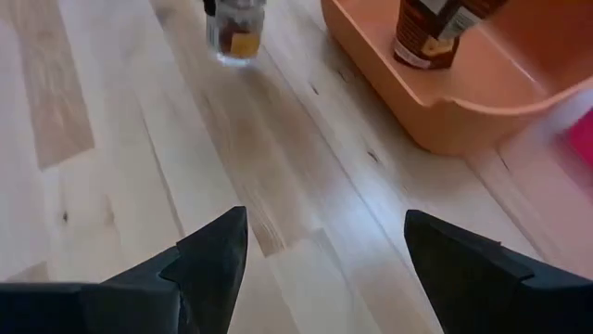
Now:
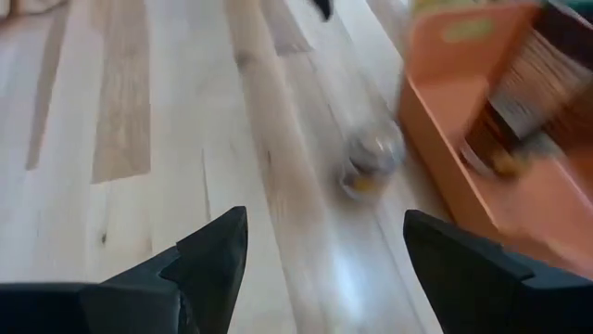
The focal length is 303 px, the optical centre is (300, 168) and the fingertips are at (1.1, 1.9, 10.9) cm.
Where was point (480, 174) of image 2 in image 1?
[416, 68]
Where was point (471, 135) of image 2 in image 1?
[399, 32]
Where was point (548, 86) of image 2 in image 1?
out of view
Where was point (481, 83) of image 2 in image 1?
out of view
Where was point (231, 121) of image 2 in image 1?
[164, 78]
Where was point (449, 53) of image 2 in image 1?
out of view
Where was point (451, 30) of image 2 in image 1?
out of view
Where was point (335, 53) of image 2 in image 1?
out of view
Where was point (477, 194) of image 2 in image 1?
[409, 90]
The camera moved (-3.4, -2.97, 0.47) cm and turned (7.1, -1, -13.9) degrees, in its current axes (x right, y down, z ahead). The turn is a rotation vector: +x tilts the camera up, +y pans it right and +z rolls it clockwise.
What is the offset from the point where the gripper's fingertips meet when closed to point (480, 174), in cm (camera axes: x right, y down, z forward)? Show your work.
Same point in image 1: (416, 68)
Lens distortion: small
Corrected for the turn = (416, 68) rotated by (-7.1, 1, 13.9) degrees = (435, 138)
Parallax in x = 435 - 480 = -45 px
Pixels from centre = 435 - 300 = 135 px
Depth = (focal length * move right - pixels from centre * move ahead) / parallax = (303 * (-3.4) - 135 * 0.47) / (-45) = (-1030.2 - 63.45) / (-45) = -1093.65 / (-45) = 24.3 cm
Right of the camera = (x - centre x) * depth / focal length = (480 - 300) * 24.3 / 303 = 14.4 cm
Down from the camera = (y - centre y) * depth / focal length = (174 - 168) * 24.3 / 303 = 0.5 cm
From the fingertips = (right, down, depth) - fingertips = (14.4, 0.5, 24.3) - (1.1, 1.9, 10.9) = (13.3, -1.4, 13.4) cm
Would the fingertips close on that exact spot? no
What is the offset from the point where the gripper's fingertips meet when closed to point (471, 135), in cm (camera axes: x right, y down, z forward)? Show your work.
Same point in image 1: (399, 32)
Lens distortion: small
Corrected for the turn = (399, 32) rotated by (-7.1, 1, 13.9) degrees = (425, 101)
Parallax in x = 425 - 471 = -46 px
Pixels from centre = 425 - 300 = 125 px
Depth = (focal length * move right - pixels from centre * move ahead) / parallax = (303 * (-3.4) - 125 * 0.47) / (-46) = (-1030.2 - 58.75) / (-46) = -1088.95 / (-46) = 23.7 cm
Right of the camera = (x - centre x) * depth / focal length = (471 - 300) * 23.7 / 303 = 13.4 cm
Down from the camera = (y - centre y) * depth / focal length = (135 - 168) * 23.7 / 303 = -2.6 cm
From the fingertips = (right, down, depth) - fingertips = (13.4, -2.6, 23.7) - (1.1, 1.9, 10.9) = (12.3, -4.5, 12.8) cm
Would the fingertips close on that exact spot? no
